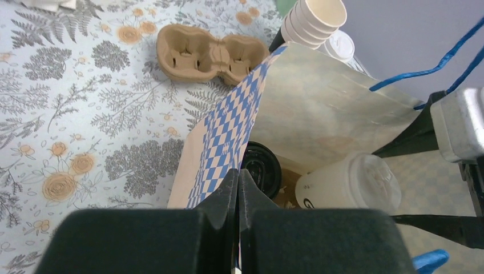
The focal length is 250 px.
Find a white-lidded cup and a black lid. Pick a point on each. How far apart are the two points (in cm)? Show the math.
White-lidded cup: pixel (353, 184), depth ≈ 27.2 cm
Black lid: pixel (259, 161), depth ≈ 31.7 cm
Offset in the image plane ≈ 10.4 cm
Depth offset = 31.7 - 27.2 = 4.5 cm
Straight-line distance = √(offset in the image plane² + depth offset²) = √(10.4² + 4.5²) = 11.3 cm
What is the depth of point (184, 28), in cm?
43.8
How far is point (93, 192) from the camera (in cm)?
35.7
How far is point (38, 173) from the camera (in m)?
0.34
